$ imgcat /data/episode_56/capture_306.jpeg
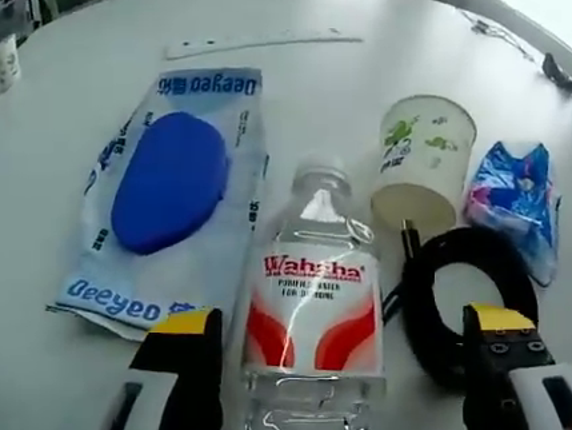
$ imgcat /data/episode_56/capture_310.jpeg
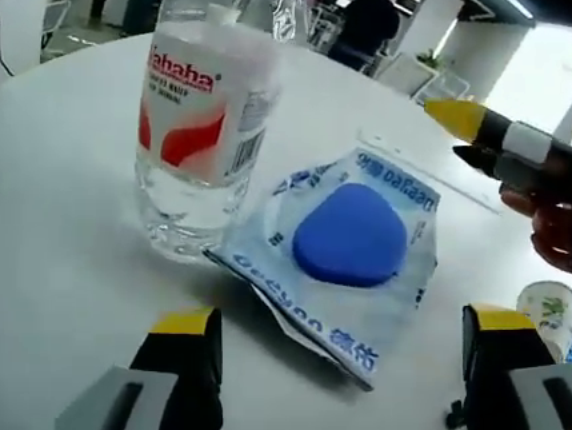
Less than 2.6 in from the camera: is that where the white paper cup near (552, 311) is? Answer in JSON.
{"result": false}
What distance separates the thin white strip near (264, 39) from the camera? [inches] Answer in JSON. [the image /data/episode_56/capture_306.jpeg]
{"result_in": 13.0}
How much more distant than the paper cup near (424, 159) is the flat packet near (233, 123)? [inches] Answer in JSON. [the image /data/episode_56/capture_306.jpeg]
{"result_in": 2.4}
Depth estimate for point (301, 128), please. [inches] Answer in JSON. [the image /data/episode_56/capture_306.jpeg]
{"result_in": 8.9}
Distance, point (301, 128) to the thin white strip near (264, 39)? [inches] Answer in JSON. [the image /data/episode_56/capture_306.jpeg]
{"result_in": 7.9}
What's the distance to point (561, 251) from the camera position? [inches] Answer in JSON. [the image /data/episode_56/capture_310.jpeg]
{"result_in": 5.3}
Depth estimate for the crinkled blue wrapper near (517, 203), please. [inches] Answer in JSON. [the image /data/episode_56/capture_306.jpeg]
{"result_in": 6.8}
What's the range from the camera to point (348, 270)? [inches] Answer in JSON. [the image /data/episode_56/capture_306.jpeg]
{"result_in": 3.9}
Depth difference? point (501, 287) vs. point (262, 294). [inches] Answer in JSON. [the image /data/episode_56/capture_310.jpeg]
{"result_in": 4.0}
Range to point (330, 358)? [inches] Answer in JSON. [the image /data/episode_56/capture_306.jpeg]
{"result_in": 3.2}
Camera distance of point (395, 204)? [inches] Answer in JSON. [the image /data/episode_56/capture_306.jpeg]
{"result_in": 5.9}
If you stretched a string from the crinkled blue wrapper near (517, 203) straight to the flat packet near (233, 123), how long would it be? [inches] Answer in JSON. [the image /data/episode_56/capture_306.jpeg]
{"result_in": 9.3}
